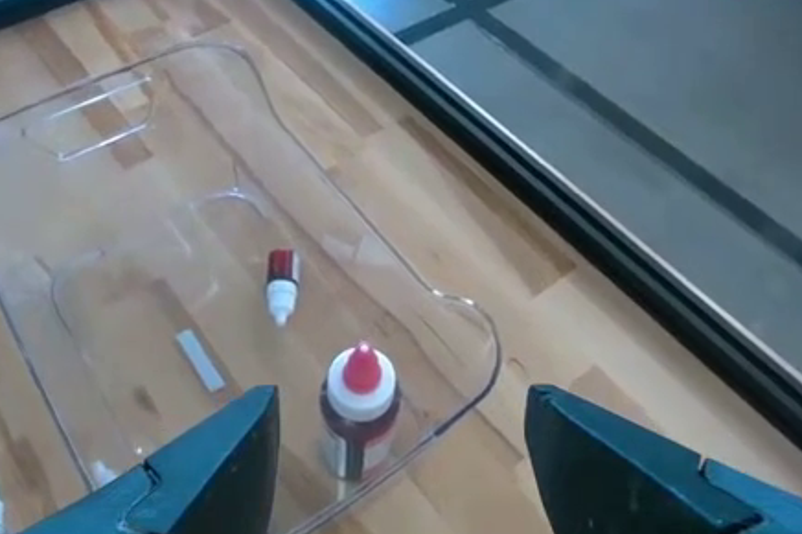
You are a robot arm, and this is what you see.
How far in the gripper's pointing direction does the upright red-capped bottle located at (357, 409) lie beyond the fingertips, in centimeters? A rough figure will do.
Answer:
11 cm
Is the tray located at (52, 208) still farther away than 10 cm along the line the tool tip is pointing?
Answer:
Yes
How far laterally do the gripper fingers have to travel to be aligned with the tray located at (52, 208), in centimeters? A rough figure will do.
Answer:
Left by 22 cm
Can you confirm the upright red-capped bottle located at (357, 409) lies to the right of the end effector?
Answer:
No
